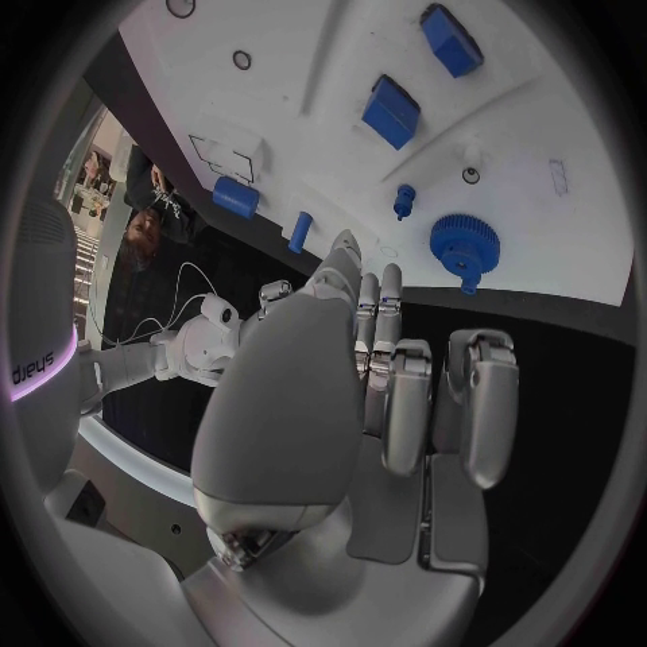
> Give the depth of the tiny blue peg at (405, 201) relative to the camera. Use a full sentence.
The camera depth at the tiny blue peg at (405, 201) is 11.4 centimetres.
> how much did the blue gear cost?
can't tell from a photo
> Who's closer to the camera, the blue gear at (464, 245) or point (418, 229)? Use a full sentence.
Of the blue gear at (464, 245) and point (418, 229), the camera is closer to the blue gear at (464, 245).
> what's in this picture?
a grey robot hand is in front of a white table with several blue parts on it, seen through a round fisheye view.
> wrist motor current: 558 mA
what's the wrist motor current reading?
558 mA
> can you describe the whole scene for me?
a grey robotic hand fills the middle of the view, with another robot arm and a glowing purple strip off to the left. beyond the hand is a white tabletop holding blue blocks, cylinders and a toothed wheel. a person with dark hair is visible at the left, past the table's edge.
